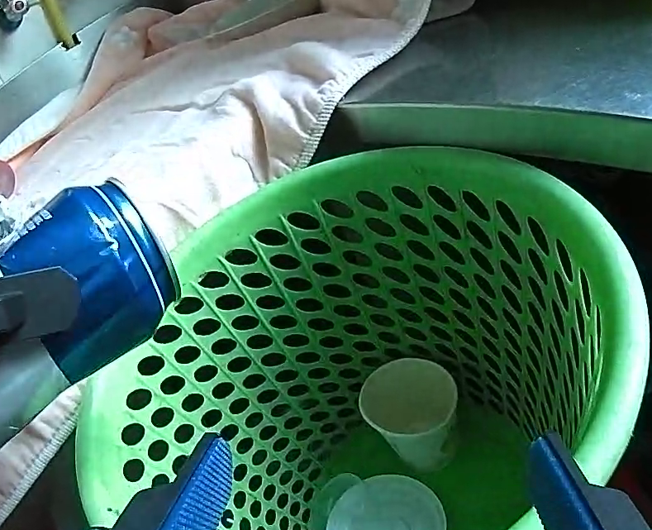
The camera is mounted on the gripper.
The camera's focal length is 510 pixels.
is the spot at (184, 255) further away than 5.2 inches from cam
Yep

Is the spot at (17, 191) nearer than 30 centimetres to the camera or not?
Nope

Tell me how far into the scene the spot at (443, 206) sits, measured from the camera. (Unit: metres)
0.296 metres

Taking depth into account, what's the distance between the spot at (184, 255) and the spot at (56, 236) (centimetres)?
16.2 centimetres

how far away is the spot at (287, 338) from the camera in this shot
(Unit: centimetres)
35.8 centimetres

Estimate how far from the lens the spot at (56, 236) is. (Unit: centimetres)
14.3 centimetres

